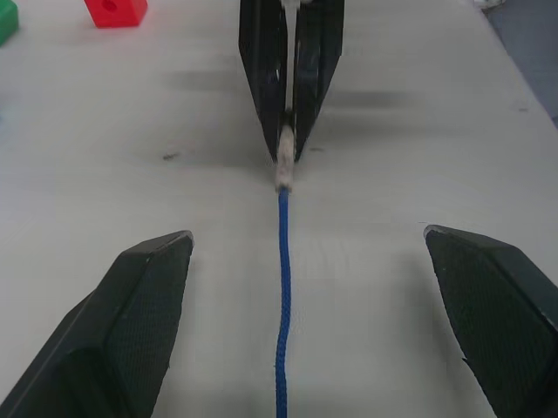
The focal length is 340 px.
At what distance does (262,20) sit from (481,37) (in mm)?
155

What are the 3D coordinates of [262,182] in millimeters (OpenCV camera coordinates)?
(-6, -10, 139)

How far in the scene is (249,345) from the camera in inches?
4.01

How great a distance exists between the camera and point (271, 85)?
0.121 metres

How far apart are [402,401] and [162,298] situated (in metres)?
0.067

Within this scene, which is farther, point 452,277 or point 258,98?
point 258,98

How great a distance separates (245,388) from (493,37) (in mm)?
232

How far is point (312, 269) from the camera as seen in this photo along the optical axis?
11.6cm

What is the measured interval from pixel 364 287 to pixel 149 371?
0.224 feet

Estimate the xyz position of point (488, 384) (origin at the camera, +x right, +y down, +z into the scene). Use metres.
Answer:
(0.044, 0.037, 0.071)

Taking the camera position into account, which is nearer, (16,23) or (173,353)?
(173,353)

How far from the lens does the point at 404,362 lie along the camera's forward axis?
0.095m

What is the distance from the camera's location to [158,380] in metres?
0.073

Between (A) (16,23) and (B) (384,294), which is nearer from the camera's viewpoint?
(B) (384,294)

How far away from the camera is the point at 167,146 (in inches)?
6.27

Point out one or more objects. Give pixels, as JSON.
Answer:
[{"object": "lace", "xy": [285, 305]}]

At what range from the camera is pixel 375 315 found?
0.342 feet

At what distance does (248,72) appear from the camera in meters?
0.124
